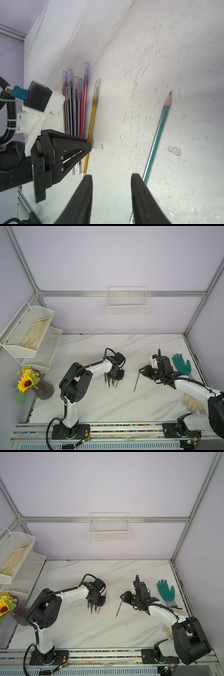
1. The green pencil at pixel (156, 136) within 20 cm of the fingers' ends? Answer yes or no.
Yes.
